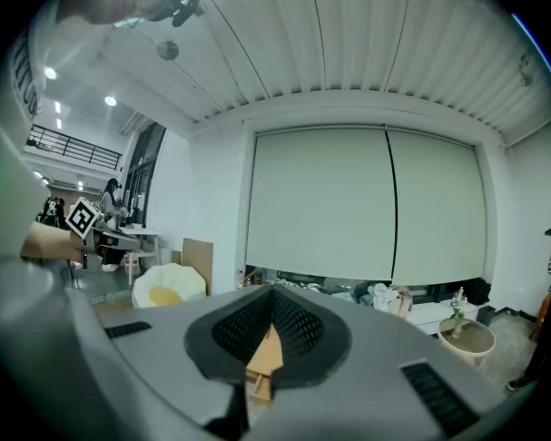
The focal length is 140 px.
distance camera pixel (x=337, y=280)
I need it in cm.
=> 174.8 cm
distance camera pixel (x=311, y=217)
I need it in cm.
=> 154.0 cm
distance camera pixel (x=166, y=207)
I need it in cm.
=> 214.2 cm
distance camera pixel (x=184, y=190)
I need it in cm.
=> 198.4 cm
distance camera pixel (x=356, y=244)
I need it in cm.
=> 136.9 cm
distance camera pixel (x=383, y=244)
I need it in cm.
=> 127.6 cm
